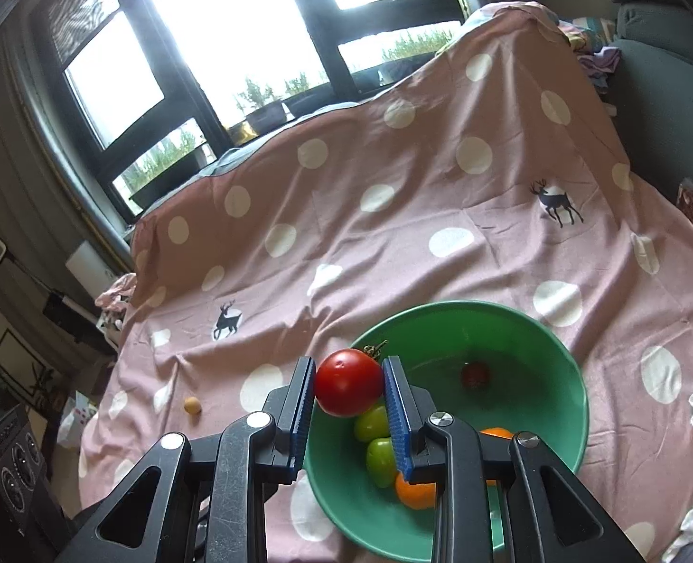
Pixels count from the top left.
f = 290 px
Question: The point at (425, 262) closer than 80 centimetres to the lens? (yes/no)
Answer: yes

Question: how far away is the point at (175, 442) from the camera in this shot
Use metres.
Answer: about 0.063 metres

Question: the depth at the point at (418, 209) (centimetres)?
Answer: about 48.2 centimetres

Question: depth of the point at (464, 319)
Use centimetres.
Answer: about 23.8 centimetres

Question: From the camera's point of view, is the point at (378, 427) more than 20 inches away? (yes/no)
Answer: no

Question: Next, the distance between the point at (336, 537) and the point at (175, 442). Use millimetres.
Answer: about 184 millimetres

